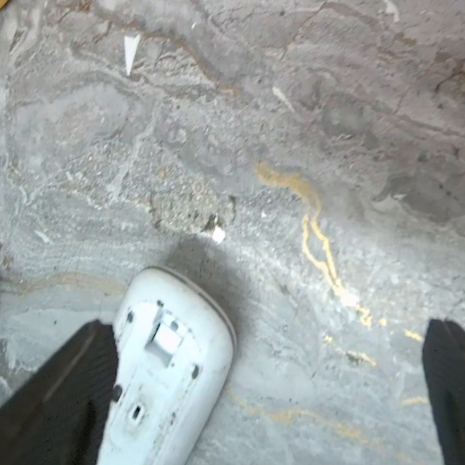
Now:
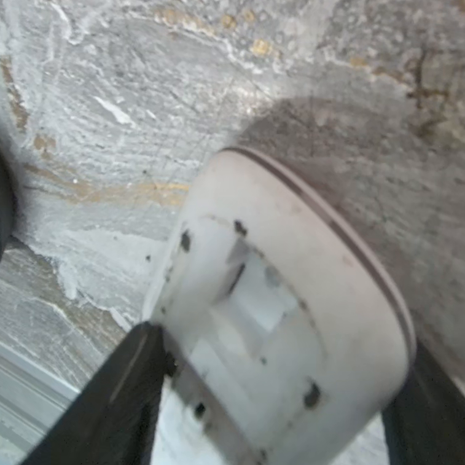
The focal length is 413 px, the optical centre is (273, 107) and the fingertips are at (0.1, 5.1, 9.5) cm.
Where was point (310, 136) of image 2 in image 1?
[120, 235]
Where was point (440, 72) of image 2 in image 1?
[157, 200]
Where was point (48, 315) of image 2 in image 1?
out of view
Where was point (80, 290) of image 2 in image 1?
[17, 359]
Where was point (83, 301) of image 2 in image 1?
[18, 368]
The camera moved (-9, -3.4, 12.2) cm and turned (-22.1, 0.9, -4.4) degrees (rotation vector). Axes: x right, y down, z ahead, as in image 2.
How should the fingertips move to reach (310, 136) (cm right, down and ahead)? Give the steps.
Match in image 1: (120, 235)
Lens distortion: small
Without the rotation = (120, 235) rotated by (22.1, -0.9, 4.4) degrees = (115, 60)
Shift in x = 115 − 310 = -195 px
Pixels from centre = 115 − 273 = -158 px
Depth = (focal length × move right − pixels from centre × move ahead) ÷ shift = (413 × (-9) − (-158) × 12.2) ÷ (-195) = (-3717 − (-1927.6)) ÷ (-195) = -1789.4 ÷ (-195) = 9.2 cm
Right of the camera = (x − centre x) × depth ÷ focal length = (310 − 273) × 9.2 ÷ 413 = 0.8 cm
Down from the camera = (y − centre y) × depth ÷ focal length = (136 − 107) × 9.2 ÷ 413 = 0.6 cm
From the fingertips = (right, down, depth) − fingertips = (0.8, 0.6, 9.2) − (0.1, 5.1, 9.5) = (0.7, -4.5, -0.3) cm
Is that point where the fingertips would close? no
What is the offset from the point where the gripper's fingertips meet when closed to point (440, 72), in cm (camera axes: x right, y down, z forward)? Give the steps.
Match in image 1: (157, 200)
Lens distortion: small
Without the rotation = (157, 200) rotated by (22.1, -0.9, 4.4) degrees = (150, 29)
Shift in x = 150 − 440 = -290 px
Pixels from centre = 150 − 273 = -123 px
Depth = (focal length × move right − pixels from centre × move ahead) ÷ shift = (413 × (-9) − (-123) × 12.2) ÷ (-290) = (-3717 − (-1500.6)) ÷ (-290) = -2216.4 ÷ (-290) = 7.6 cm
Right of the camera = (x − centre x) × depth ÷ focal length = (440 − 273) × 7.6 ÷ 413 = 3.1 cm
Down from the camera = (y − centre y) × depth ÷ focal length = (72 − 107) × 7.6 ÷ 413 = -0.6 cm
From the fingertips = (right, down, depth) − fingertips = (3.1, -0.6, 7.6) − (0.1, 5.1, 9.5) = (3.0, -5.7, -1.9) cm
Is that point where the fingertips would close? no
